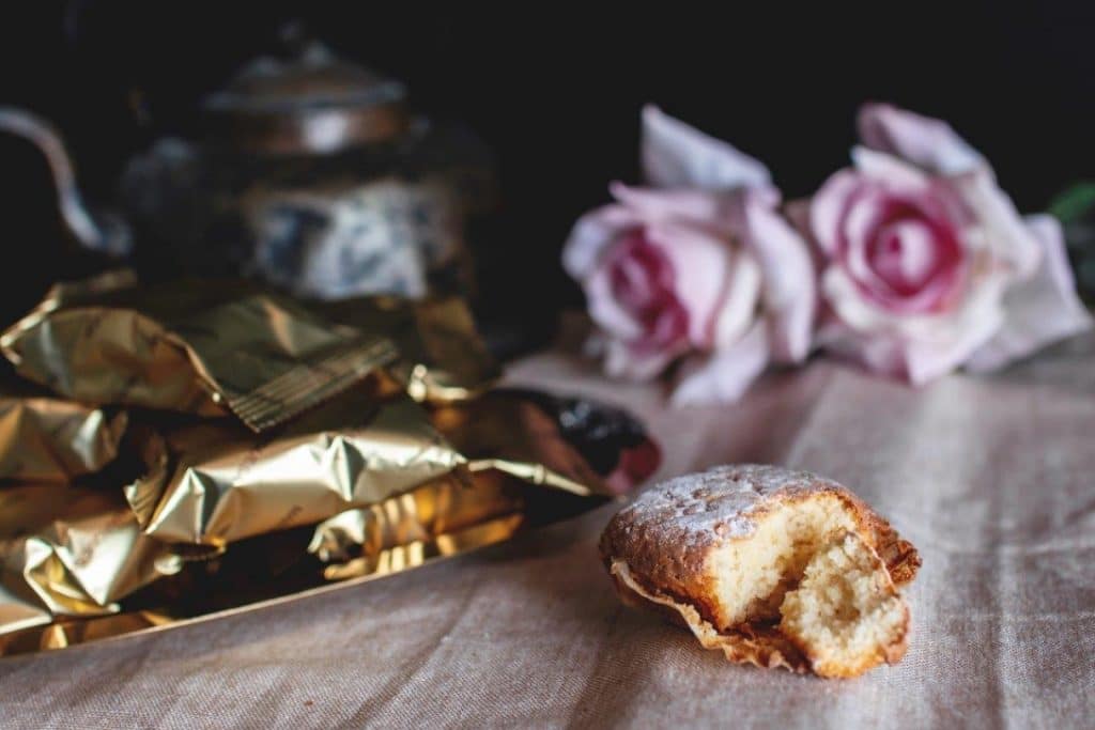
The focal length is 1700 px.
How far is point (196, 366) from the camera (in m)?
0.402
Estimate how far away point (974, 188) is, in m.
0.507
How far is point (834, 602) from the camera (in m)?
0.364
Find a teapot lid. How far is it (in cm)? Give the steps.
Location: (306, 104)
Edges: (202, 108), (404, 102)
Size in pixels = √((404 − 202)² + (108 − 102)²) = 202 px
Actual size ≈ 6.4 cm
Depth = focal length × actual size ÷ size in pixels = 1700 × 6.4 ÷ 202 = 53.9 cm
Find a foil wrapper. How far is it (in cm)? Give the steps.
Location: (286, 469)
Edges: (128, 499), (444, 440)
Size in pixels = √((444 − 128)² + (499 − 440)²) = 321 px
Actual size ≈ 7.4 cm
Depth = focal length × actual size ÷ size in pixels = 1700 × 7.4 ÷ 321 = 39.2 cm
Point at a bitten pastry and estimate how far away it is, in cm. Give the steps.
Location: (768, 567)
Edges: (610, 523), (908, 608)
Size in pixels = √((908 − 610)² + (608 − 523)²) = 310 px
Actual size ≈ 6.7 cm
Depth = focal length × actual size ÷ size in pixels = 1700 × 6.7 ÷ 310 = 36.7 cm
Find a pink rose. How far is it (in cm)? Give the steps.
Location: (694, 267)
Edges: (646, 109), (734, 397)
Size in pixels = √((734 − 646)² + (397 − 109)²) = 301 px
Actual size ≈ 9.5 cm
Depth = focal length × actual size ÷ size in pixels = 1700 × 9.5 ÷ 301 = 53.7 cm
